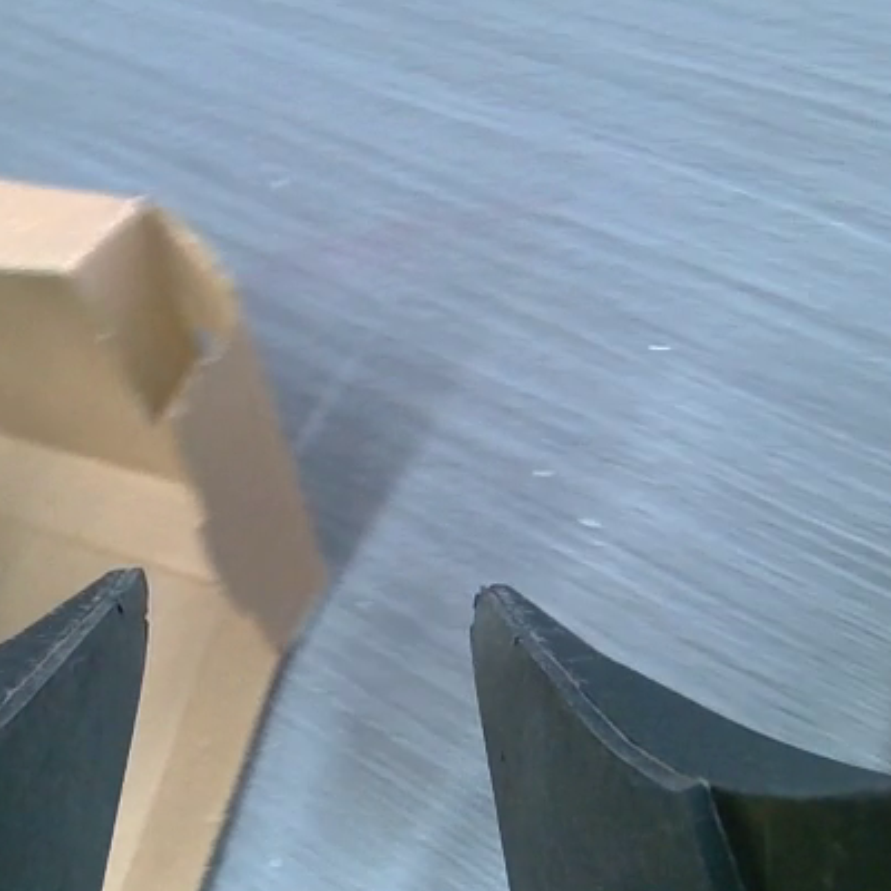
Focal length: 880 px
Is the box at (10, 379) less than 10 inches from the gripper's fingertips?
Yes
